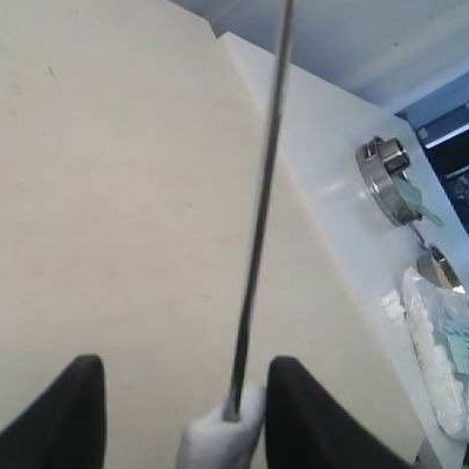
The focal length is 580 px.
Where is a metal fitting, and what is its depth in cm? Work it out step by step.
Position in the image: (387, 176)
Edges: (373, 138), (409, 222)
Size in pixels = sqrt((409 - 373)^2 + (222 - 138)^2) = 91 px
Real size ≈ 19.5 cm
Depth = focal length * real size / size in pixels = 580 * 19.5 / 91 = 124.3 cm
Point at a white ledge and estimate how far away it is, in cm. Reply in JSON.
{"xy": [337, 140], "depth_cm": 119.5}
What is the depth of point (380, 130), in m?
1.672
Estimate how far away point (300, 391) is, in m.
0.100
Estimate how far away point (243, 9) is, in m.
1.104
